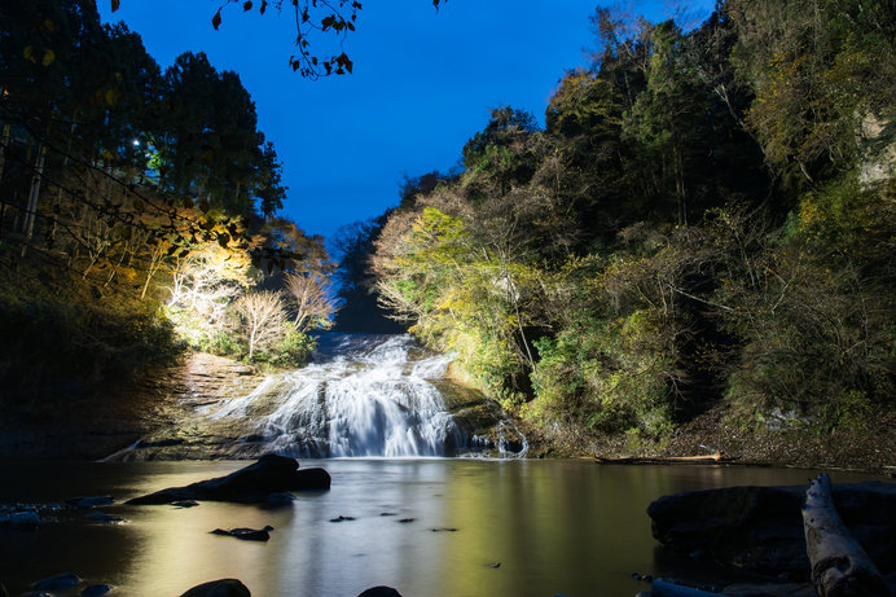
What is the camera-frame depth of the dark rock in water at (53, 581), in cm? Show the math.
Edge pixels: (33, 588), (79, 577)
Real size across the view ~ 30.5 cm
Size in the image = sqrt((79 - 33)**2 + (588 - 577)**2) = 47 px
Focal length ~ 500 px
Distance = focal length * real size / size in the image = 500 * 30.5 / 47 = 324.5 cm
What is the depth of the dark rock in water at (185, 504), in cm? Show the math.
Edge pixels: (171, 504), (199, 504)
Real size across the view ~ 36.8 cm
Size in the image = 199 - 171 = 28 px
Distance = focal length * real size / size in the image = 500 * 36.8 / 28 = 657.1 cm
